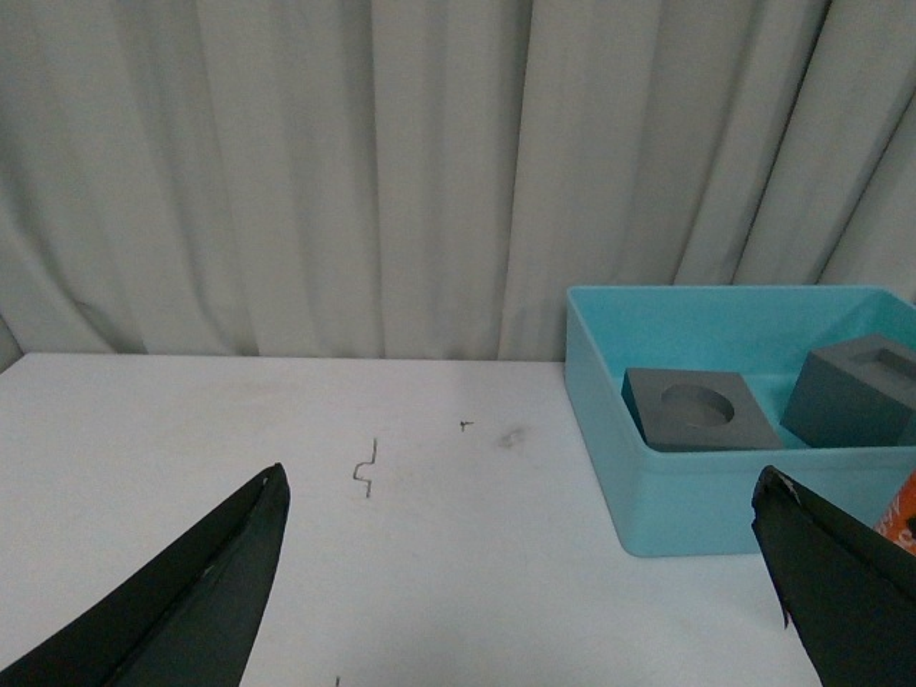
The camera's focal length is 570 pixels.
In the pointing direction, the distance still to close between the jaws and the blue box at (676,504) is 18.4 cm.
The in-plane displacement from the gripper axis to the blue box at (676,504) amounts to 12.9 cm right and 19.3 cm down.
